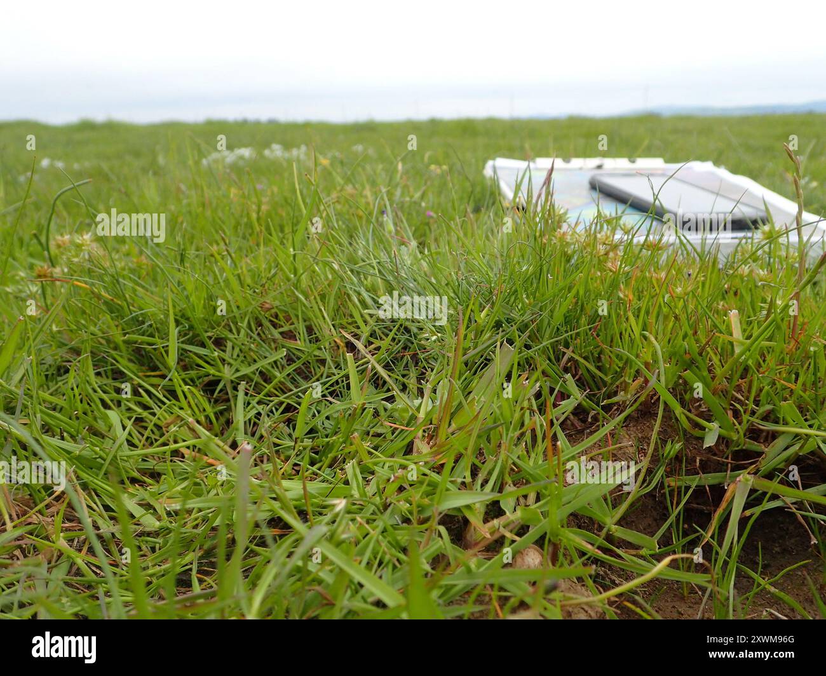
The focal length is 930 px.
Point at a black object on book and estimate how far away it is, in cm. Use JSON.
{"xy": [680, 198], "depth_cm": 67.1}
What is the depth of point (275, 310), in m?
0.537
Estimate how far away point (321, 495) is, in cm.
43.3
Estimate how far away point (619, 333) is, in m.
0.485
